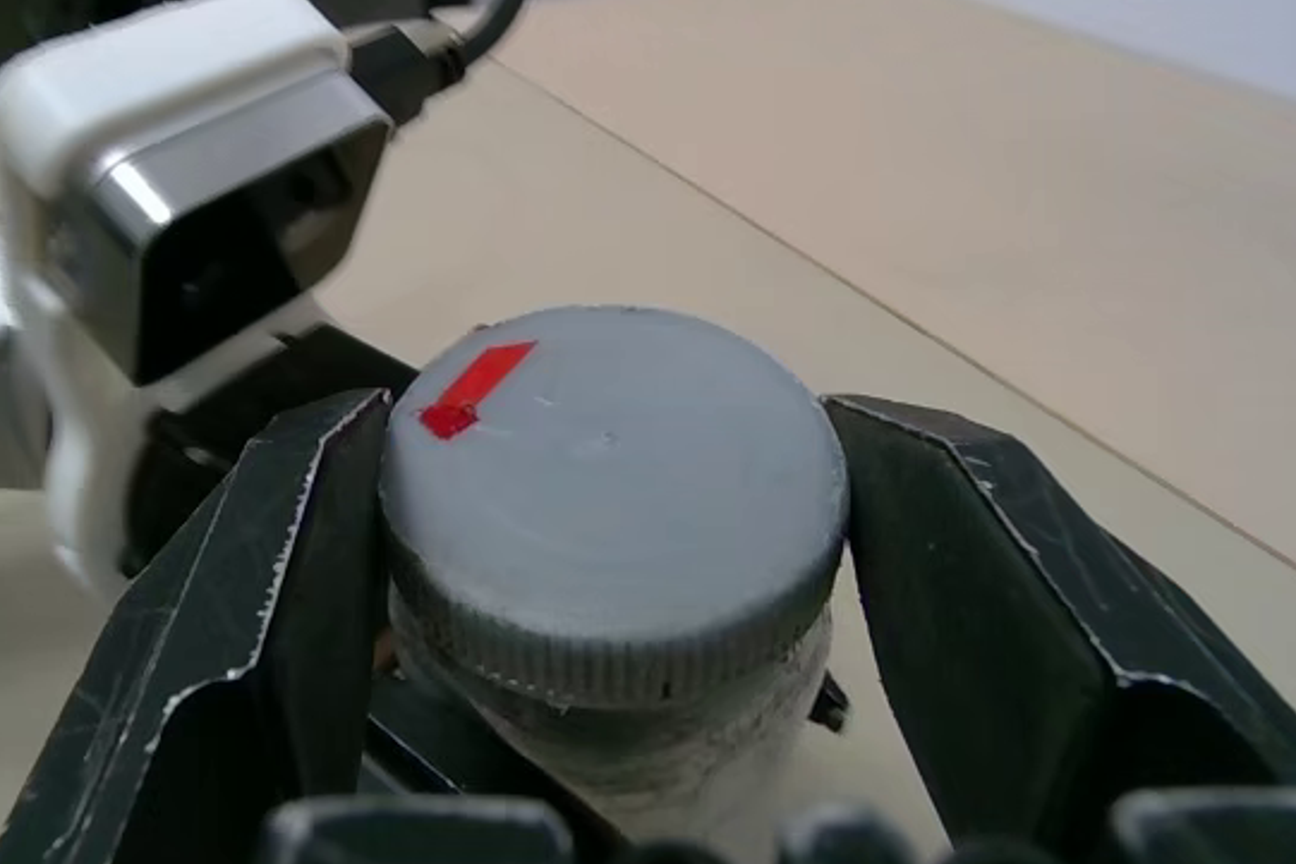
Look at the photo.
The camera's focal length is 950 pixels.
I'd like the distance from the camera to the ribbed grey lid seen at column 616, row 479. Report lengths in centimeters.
9.0 centimeters
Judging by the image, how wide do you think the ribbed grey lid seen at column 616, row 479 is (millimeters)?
44 millimeters
